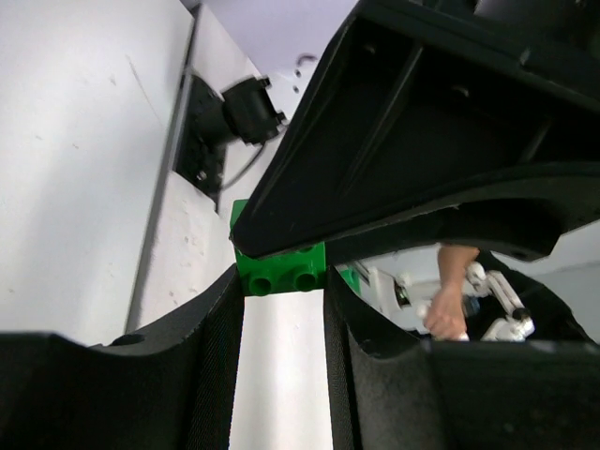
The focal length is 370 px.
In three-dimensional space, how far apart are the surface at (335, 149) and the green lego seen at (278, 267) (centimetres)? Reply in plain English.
The surface at (335, 149) and the green lego seen at (278, 267) are 4.7 centimetres apart.
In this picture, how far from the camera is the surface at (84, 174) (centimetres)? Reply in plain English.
The surface at (84, 174) has a depth from the camera of 37.7 centimetres.
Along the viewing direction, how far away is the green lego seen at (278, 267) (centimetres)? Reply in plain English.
Along the camera's viewing axis, the green lego seen at (278, 267) is 13.2 centimetres out.
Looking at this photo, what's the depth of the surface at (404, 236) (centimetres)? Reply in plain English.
From the viewpoint of this photo, the surface at (404, 236) is 16.0 centimetres away.
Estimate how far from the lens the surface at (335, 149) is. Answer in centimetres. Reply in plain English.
The surface at (335, 149) sits 11.0 centimetres from the camera.
